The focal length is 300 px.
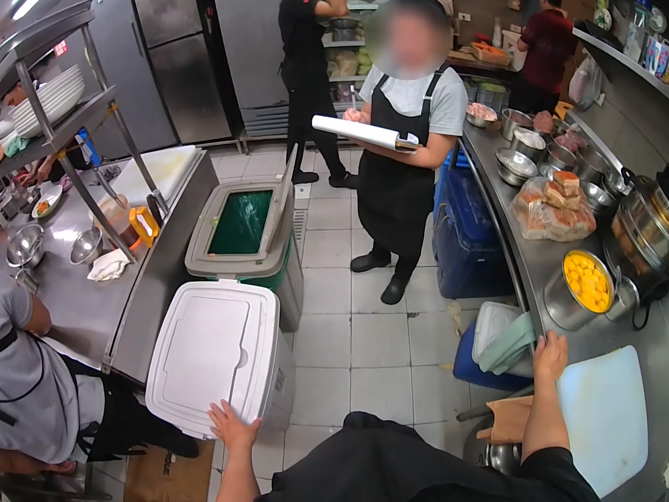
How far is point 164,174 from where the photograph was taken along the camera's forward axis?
3.337 ft

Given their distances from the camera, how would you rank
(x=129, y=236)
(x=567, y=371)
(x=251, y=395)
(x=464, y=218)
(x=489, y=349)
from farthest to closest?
(x=464, y=218) > (x=489, y=349) > (x=129, y=236) > (x=251, y=395) > (x=567, y=371)

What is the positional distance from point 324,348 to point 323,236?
0.809 metres

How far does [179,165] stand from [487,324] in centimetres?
148.6

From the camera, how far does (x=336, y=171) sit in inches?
88.45

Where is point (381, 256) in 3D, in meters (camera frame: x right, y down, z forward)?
(0.284, 0.036, 1.768)

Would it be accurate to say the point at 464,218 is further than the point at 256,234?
No

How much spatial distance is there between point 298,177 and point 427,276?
4.153 feet

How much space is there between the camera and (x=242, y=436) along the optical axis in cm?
57.8

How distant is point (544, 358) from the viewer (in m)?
0.530

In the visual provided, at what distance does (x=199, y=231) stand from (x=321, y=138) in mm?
1205

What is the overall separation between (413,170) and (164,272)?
37.39 inches

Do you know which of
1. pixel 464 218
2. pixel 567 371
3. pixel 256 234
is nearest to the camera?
pixel 567 371

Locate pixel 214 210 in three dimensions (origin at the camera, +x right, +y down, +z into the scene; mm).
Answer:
(-529, -178, 1219)

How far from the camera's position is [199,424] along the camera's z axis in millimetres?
673

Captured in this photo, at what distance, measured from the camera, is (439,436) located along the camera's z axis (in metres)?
1.216

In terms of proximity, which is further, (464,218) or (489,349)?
(464,218)

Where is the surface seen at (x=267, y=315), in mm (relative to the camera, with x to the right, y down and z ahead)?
(-205, 199, 876)

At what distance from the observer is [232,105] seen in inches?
93.38

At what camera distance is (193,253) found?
3.479ft

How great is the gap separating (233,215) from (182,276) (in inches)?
19.26

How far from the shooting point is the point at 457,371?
1411mm
